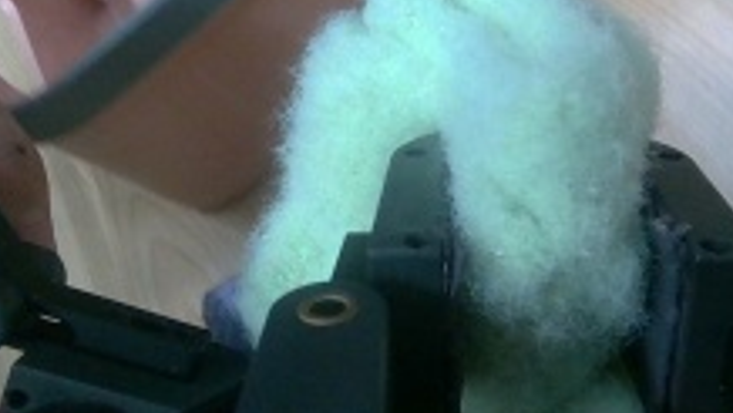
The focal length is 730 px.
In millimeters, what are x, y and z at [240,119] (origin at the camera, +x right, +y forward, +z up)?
(-41, 249, 29)

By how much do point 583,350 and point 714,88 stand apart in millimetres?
156

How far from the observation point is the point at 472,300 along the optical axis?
3.25 inches

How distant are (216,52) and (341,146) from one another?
0.433 feet

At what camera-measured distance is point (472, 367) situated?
84 mm

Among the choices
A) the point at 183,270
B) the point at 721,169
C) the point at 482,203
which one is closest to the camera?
the point at 482,203

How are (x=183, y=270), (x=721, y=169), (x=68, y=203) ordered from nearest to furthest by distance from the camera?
(x=721, y=169), (x=183, y=270), (x=68, y=203)

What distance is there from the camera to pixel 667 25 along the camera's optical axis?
0.221m

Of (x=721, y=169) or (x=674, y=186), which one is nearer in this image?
(x=674, y=186)

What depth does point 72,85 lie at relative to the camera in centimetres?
20.8

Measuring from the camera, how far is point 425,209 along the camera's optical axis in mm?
80

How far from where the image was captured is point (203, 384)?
0.319 ft

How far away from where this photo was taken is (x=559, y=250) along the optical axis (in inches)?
3.11

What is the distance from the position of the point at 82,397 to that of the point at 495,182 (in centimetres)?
5.4

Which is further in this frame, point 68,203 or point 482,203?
point 68,203

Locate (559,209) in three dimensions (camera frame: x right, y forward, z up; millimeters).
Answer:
(22, 80, 0)

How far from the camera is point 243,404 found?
0.058 meters

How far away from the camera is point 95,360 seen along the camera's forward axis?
95 millimetres

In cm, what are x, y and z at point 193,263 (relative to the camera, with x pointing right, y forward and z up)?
(-6.2, 28.1, -2.1)

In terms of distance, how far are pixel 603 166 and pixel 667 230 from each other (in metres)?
0.010

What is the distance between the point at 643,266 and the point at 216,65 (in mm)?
174

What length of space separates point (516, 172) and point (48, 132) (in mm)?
172

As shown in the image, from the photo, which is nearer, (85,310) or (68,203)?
(85,310)
